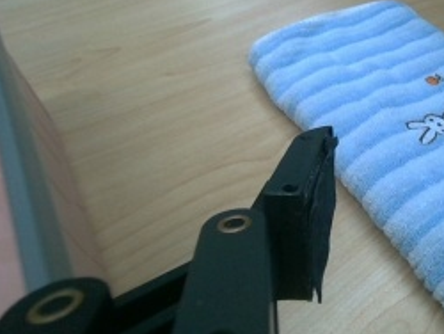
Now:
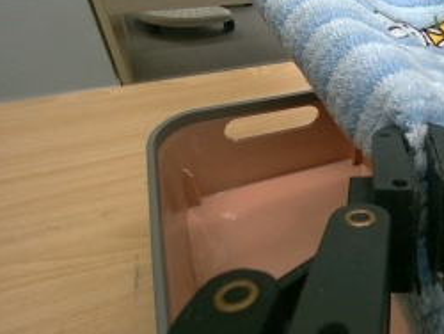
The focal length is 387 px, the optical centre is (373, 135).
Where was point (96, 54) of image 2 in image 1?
out of view
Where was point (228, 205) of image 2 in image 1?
out of view
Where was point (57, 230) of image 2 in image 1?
out of view
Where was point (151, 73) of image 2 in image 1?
out of view
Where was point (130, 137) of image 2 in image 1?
out of view
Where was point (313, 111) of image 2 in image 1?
out of view
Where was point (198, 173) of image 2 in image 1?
out of view
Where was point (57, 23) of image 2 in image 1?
out of view
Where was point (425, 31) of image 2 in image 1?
moved
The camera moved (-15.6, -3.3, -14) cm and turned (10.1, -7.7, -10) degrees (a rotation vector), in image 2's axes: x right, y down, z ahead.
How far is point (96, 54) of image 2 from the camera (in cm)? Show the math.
Match in image 1: out of view, so can't triangulate
Depth by eye: about 123.3 cm
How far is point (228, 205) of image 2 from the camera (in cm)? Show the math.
Match in image 1: out of view, so can't triangulate
Depth by eye: about 34.1 cm
